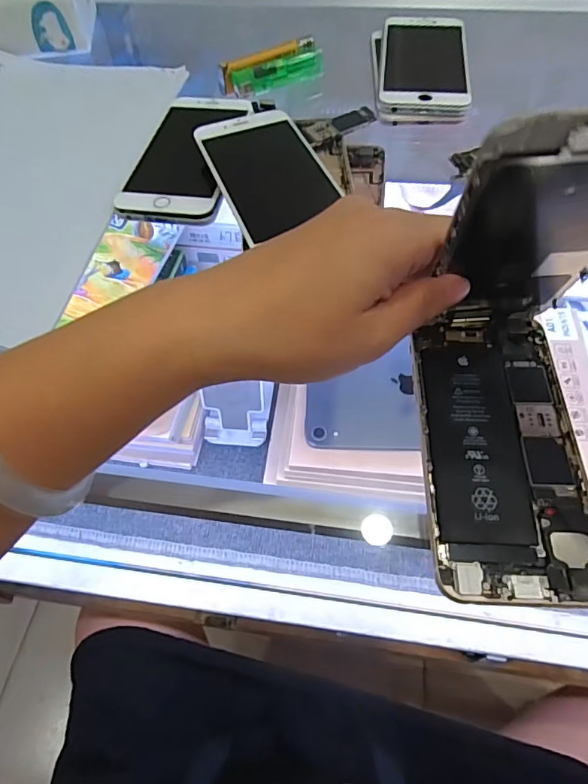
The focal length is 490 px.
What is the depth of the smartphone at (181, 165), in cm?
34.1
